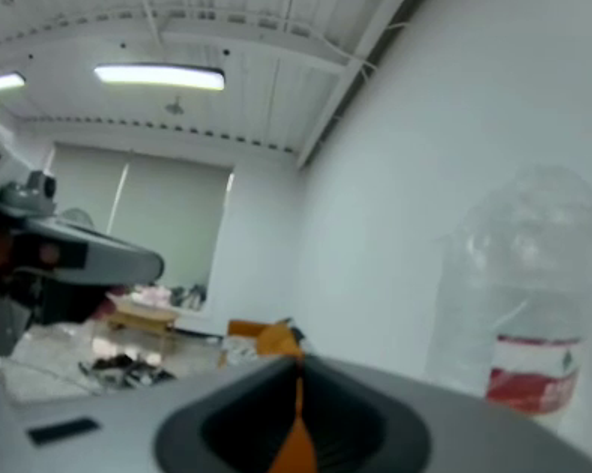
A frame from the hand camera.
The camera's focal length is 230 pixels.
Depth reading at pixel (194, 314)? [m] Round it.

3.1 meters

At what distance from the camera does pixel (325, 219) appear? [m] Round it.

2.1 meters

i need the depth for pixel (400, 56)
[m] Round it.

1.1 meters

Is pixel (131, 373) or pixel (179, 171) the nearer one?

pixel (131, 373)

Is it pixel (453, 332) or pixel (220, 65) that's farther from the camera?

pixel (220, 65)

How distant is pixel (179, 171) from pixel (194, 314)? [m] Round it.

2.3 meters

